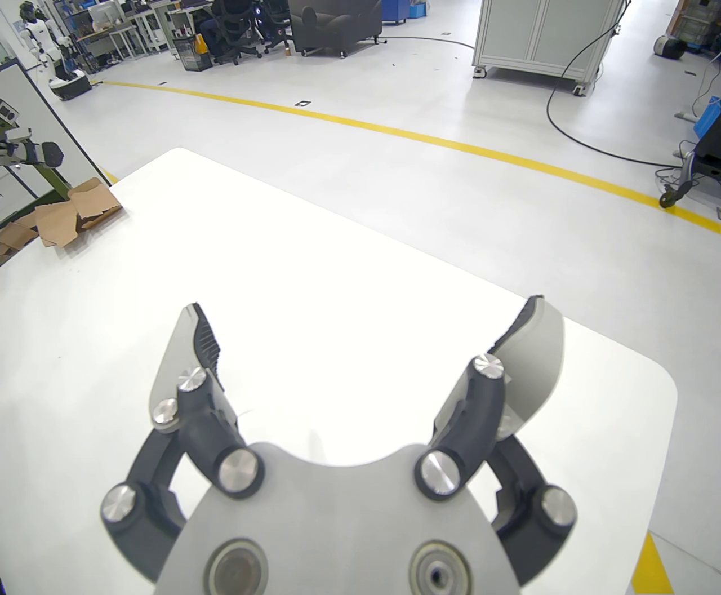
The estimated depth of pixel (139,369) from the camera is 32.8 cm.
Measured from the camera, the carton at (74,214) is 50.2 cm away.
The straight-line distance between the carton at (74,214) and pixel (617,327) is 156.6 cm.
The distance of pixel (495,155) from pixel (139,369) is about 190.1 cm.
Comparing pixel (495,155) with pixel (112,251), the object at greater depth is pixel (495,155).
Judging by eye, pixel (67,141) is 112.7 cm from the camera.
